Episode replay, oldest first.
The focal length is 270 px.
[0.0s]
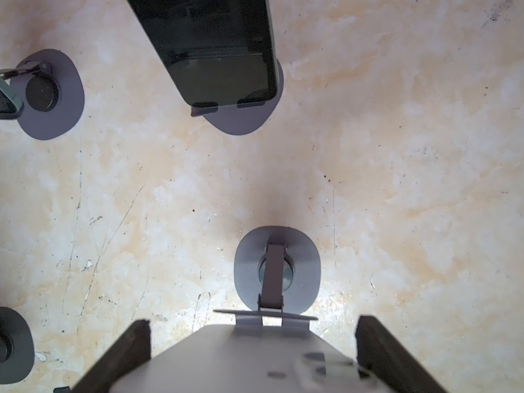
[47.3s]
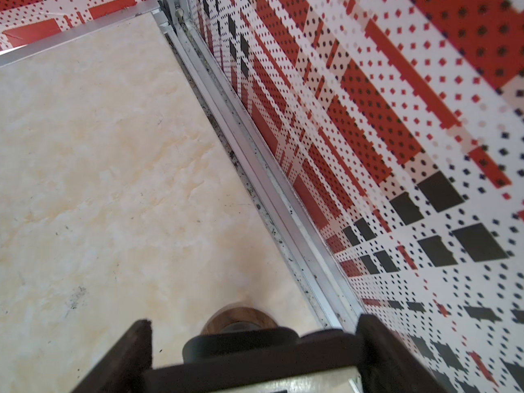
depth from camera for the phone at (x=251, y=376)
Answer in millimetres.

72 mm.

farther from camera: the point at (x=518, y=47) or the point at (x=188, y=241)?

The point at (x=188, y=241).

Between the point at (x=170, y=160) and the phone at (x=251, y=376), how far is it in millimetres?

281 mm.

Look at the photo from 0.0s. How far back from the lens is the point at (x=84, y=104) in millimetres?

269 mm.

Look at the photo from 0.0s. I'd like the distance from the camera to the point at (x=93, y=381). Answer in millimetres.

67 mm.

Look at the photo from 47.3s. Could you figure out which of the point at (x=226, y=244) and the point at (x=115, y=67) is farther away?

The point at (x=115, y=67).

